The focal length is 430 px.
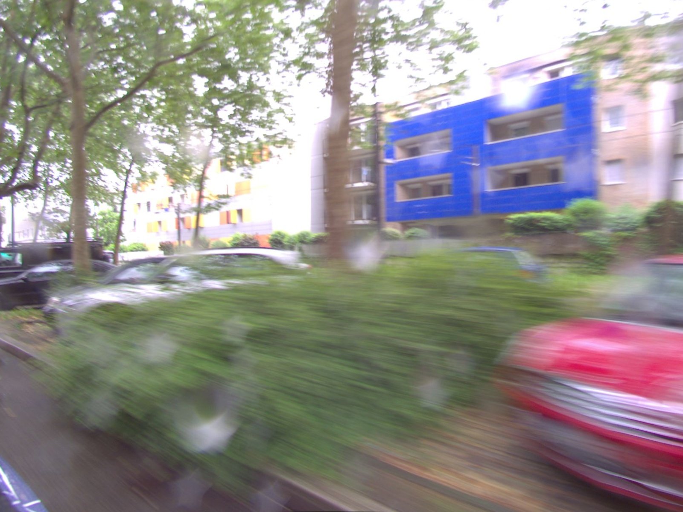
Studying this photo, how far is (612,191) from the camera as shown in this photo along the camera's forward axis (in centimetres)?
2288

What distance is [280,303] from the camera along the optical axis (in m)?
4.88

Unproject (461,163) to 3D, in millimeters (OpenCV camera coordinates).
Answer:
(7444, -5582, 26610)

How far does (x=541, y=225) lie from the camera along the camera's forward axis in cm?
2070

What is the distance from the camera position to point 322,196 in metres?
34.4

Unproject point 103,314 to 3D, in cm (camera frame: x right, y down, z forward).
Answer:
(-350, 84, 620)

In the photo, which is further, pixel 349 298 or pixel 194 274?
pixel 194 274

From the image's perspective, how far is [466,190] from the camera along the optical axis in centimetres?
2640

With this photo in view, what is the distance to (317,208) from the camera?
34.6m

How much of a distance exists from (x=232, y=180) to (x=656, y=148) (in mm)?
35558

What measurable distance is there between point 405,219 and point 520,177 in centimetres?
803

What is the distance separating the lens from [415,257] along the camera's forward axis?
20.4 feet

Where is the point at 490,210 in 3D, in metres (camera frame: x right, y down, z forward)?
(8.85, -2.63, 25.48)

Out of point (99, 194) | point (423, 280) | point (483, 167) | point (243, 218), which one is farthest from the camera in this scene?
point (243, 218)

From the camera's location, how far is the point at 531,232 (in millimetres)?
21047

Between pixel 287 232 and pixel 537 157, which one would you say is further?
pixel 287 232

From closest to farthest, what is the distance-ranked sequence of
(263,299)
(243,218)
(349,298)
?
(349,298) → (263,299) → (243,218)

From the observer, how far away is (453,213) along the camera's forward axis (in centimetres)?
2701

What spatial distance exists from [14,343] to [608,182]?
26076 mm

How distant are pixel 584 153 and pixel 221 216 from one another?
34.7 meters

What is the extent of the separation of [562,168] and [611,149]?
2487mm

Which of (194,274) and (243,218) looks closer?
(194,274)

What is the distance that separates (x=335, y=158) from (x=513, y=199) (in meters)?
21.9
